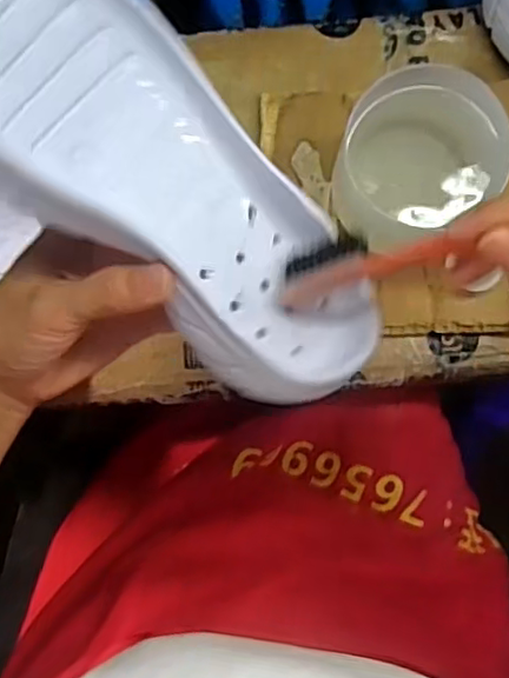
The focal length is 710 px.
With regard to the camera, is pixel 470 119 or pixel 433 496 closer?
pixel 470 119

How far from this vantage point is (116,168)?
0.278m

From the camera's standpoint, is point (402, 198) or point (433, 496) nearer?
point (402, 198)

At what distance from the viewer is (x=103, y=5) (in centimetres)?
26.8

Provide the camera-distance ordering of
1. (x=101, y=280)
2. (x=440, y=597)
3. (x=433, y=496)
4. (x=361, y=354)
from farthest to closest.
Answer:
1. (x=433, y=496)
2. (x=440, y=597)
3. (x=361, y=354)
4. (x=101, y=280)

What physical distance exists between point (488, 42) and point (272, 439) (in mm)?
315

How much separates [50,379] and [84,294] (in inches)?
2.48

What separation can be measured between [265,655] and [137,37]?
0.253 meters

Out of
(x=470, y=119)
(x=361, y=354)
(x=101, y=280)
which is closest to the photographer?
(x=101, y=280)

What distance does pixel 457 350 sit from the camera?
46.4cm

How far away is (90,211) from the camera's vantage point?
0.265 metres

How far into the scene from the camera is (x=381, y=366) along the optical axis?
1.519 ft

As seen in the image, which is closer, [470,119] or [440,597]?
[470,119]

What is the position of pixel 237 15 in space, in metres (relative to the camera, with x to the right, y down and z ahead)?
(-0.013, -0.241, 0.521)

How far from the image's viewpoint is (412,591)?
0.464m

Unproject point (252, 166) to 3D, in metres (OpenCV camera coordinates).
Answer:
(-0.001, -0.076, 0.311)

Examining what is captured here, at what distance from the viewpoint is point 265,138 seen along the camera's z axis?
466mm

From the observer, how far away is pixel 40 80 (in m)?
0.262

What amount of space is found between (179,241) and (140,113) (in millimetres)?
54

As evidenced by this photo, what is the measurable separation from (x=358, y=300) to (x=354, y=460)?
0.707 feet

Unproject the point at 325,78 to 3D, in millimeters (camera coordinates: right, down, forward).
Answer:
(48, -177, 474)

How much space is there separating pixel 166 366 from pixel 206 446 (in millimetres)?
98

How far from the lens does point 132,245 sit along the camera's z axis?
0.277 metres
